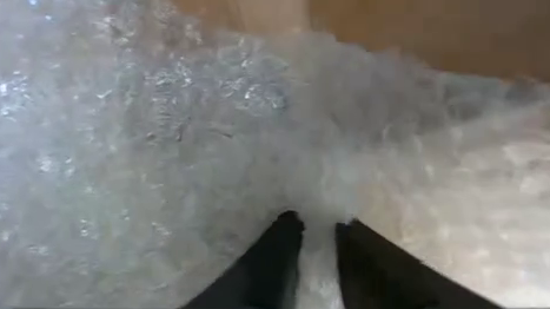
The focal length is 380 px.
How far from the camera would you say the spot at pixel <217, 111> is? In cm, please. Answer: 10.2
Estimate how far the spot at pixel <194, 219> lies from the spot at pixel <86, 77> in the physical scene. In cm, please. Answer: 4.5
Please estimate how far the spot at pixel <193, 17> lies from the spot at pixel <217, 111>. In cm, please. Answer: 2.6
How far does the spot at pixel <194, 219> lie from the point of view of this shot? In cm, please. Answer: 9.9
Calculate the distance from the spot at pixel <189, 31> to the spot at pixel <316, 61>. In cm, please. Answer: 3.5
